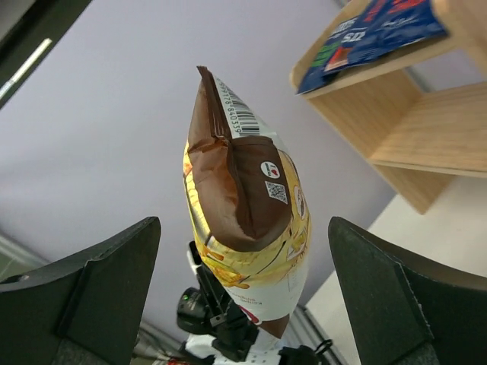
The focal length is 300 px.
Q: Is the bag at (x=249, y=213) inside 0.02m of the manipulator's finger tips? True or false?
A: False
